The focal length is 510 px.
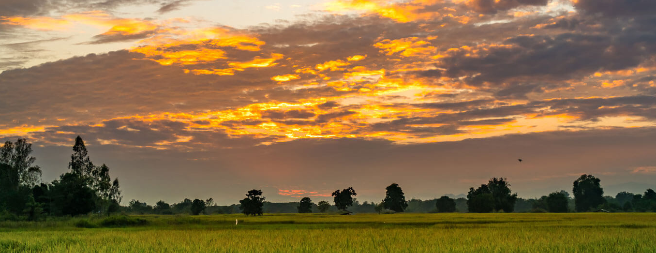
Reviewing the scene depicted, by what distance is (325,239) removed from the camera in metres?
20.3

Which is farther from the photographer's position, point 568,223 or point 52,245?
point 568,223

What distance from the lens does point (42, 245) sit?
18.9 m

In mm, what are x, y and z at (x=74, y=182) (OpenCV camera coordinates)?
(-38945, 8549, 78049)

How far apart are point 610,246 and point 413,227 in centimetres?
1731

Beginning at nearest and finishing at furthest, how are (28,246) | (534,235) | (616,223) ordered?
(28,246) < (534,235) < (616,223)

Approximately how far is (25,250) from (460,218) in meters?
52.0

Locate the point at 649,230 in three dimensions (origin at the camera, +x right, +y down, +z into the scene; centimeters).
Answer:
(1624, 525, 2589)

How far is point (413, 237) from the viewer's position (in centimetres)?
2073

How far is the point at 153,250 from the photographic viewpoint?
51.8 ft

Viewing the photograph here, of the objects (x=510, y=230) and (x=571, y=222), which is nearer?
(x=510, y=230)

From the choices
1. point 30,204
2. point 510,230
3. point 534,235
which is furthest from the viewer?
point 30,204

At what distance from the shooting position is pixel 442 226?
39.0 m

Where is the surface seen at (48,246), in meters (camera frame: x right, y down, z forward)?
(-10.02, 4.32, 18.21)

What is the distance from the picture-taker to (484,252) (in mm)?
13873

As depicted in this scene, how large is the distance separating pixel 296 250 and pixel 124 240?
34.8 feet

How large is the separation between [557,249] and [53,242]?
19.5m

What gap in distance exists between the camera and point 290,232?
26.9 metres

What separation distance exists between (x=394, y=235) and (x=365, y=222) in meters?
32.3

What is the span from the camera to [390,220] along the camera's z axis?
59.4 m

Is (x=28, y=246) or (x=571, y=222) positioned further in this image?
(x=571, y=222)

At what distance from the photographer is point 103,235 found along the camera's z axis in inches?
1092

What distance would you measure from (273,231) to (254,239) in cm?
872
